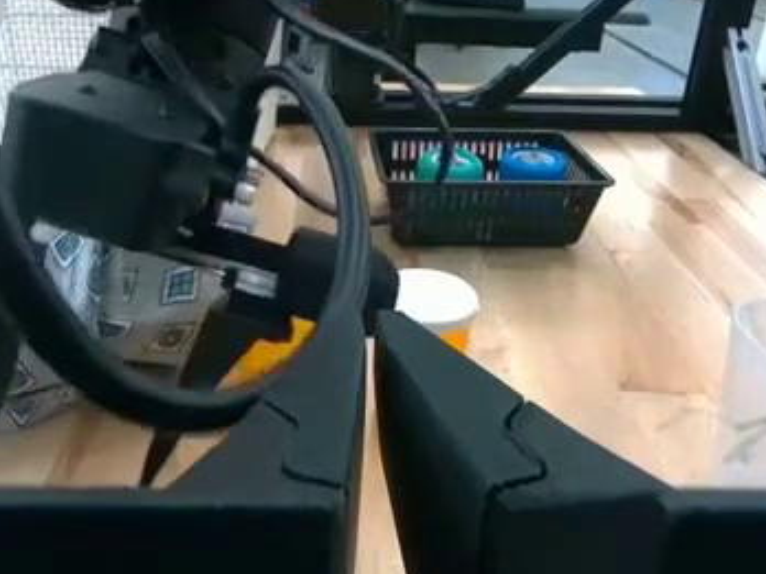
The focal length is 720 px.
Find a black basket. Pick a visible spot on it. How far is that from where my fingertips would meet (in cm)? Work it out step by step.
Where the fingertips would meet: pixel (371, 339), depth ≈ 11.0 cm
Black basket: pixel (458, 214), depth ≈ 48.7 cm
Ahead = object depth - fingertip depth = 48.7 - 11.0 = 37.7 cm
Right of the fingertips ≈ 9.4 cm
Down from the fingertips ≈ -1.9 cm
Total distance = √(ahead² + right² + down²) = √(37.7² + 9.4² + (-1.9)²) = 38.9 cm
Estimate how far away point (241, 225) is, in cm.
25.0
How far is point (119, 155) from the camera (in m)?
0.173
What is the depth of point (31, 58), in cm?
37.4
